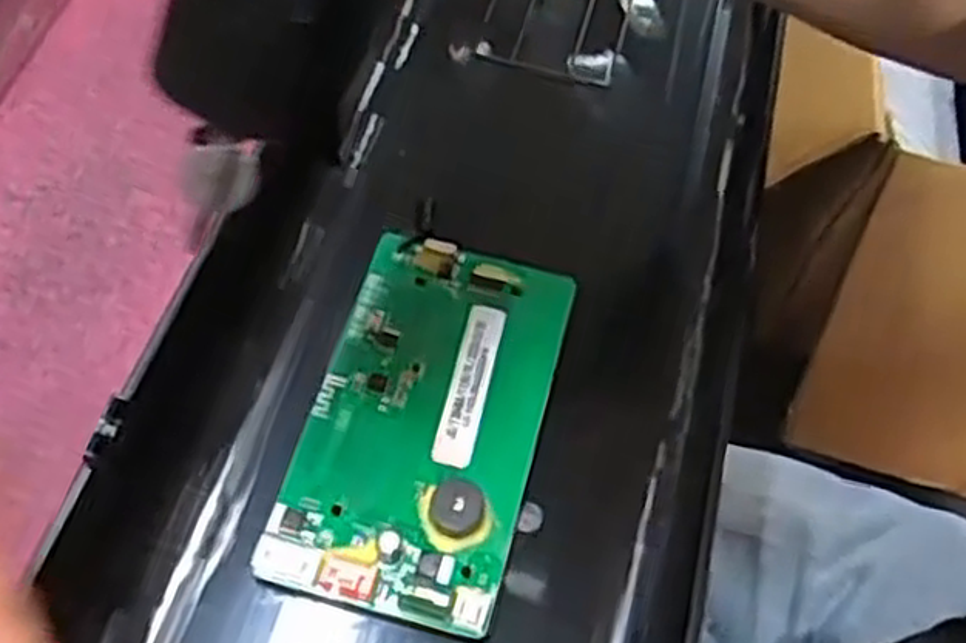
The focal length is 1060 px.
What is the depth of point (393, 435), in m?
0.281
